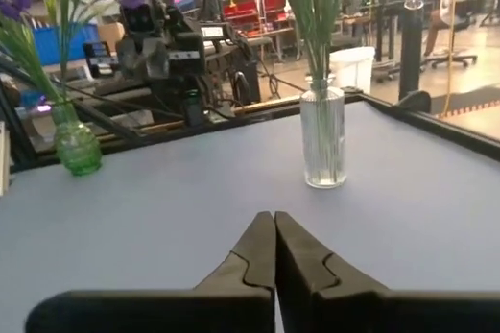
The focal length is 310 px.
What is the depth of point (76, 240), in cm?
37.8
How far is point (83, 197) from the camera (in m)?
0.484
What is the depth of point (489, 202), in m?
0.314
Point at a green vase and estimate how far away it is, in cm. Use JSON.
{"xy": [77, 143], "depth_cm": 54.2}
